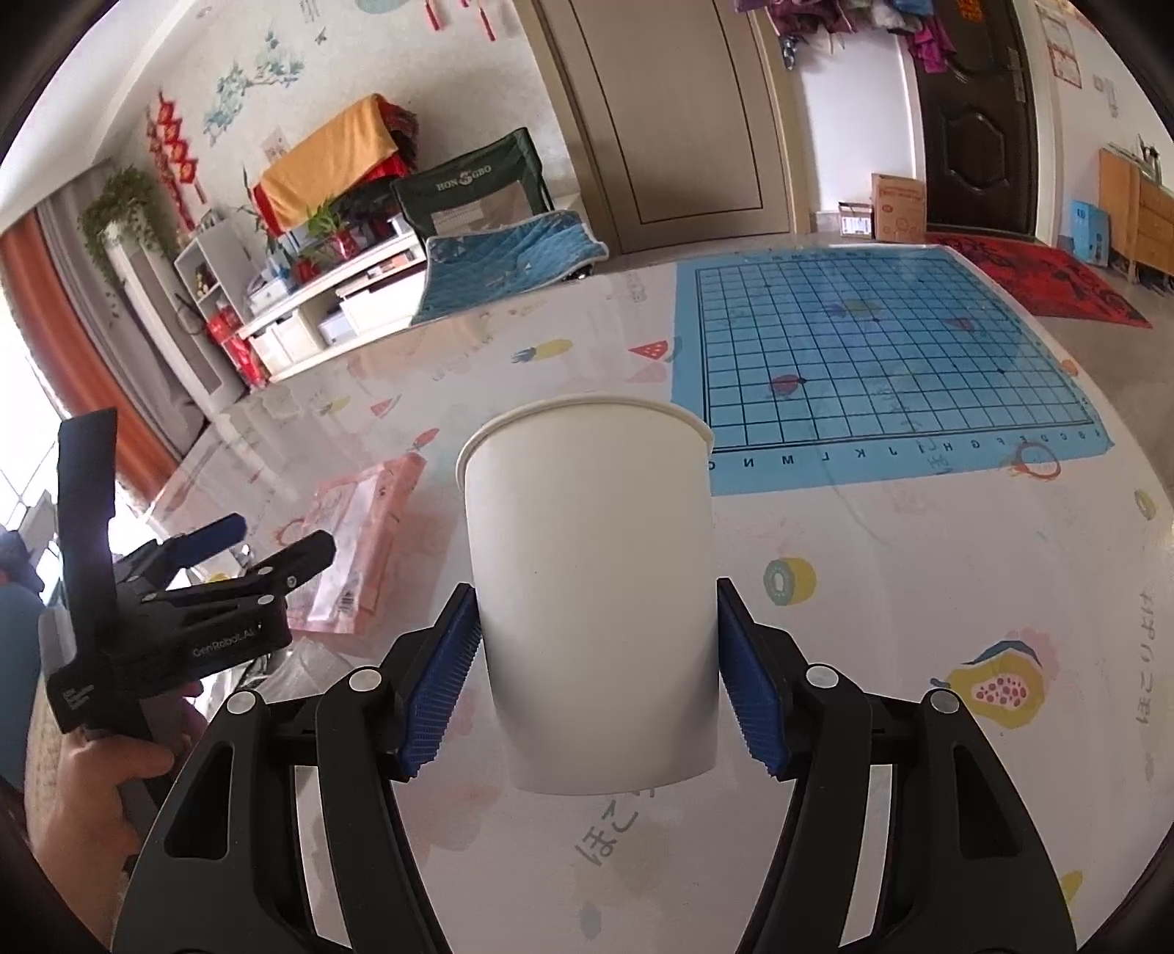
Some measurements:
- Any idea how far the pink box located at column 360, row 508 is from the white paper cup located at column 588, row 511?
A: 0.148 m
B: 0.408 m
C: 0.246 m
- C
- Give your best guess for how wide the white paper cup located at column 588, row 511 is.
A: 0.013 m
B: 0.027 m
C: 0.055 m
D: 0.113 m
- C
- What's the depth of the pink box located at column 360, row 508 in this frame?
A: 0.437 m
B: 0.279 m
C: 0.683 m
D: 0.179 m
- B
